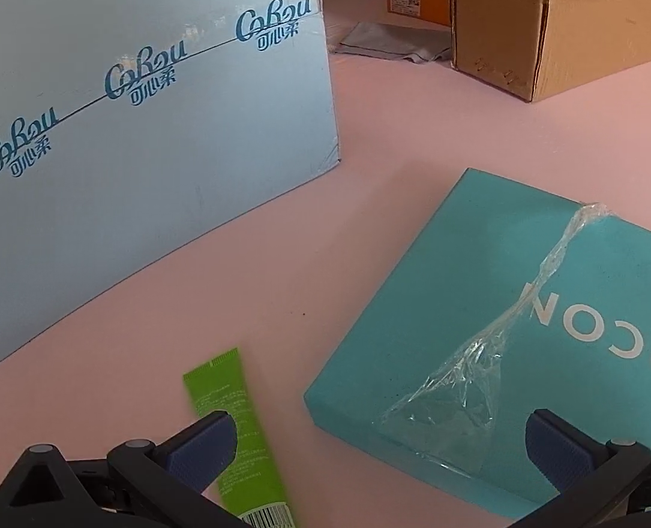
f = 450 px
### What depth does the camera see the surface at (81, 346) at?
The surface at (81, 346) sits about 28.7cm away.

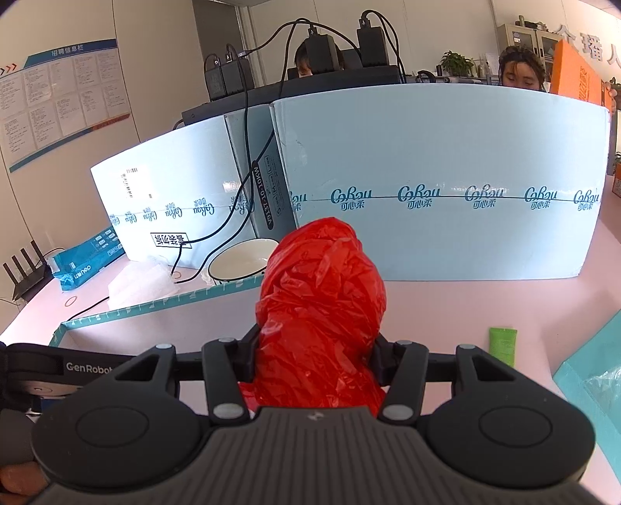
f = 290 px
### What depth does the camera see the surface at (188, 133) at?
The surface at (188, 133) sits about 37.8cm away.

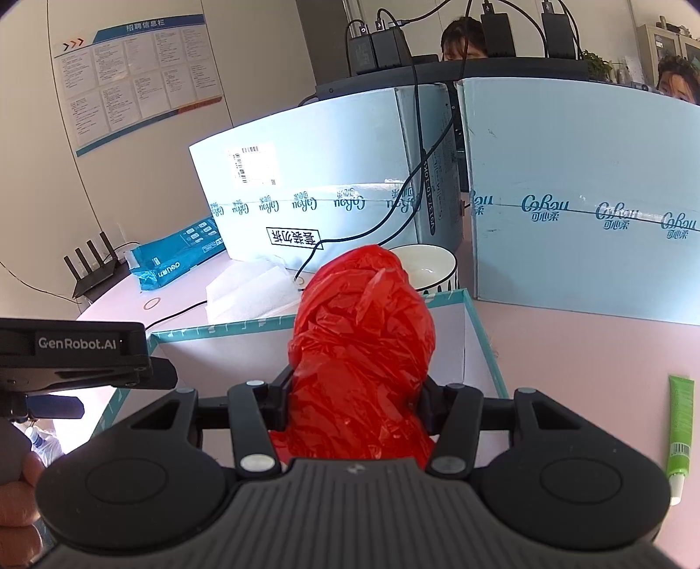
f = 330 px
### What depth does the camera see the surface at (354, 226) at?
The surface at (354, 226) sits about 45.0cm away.

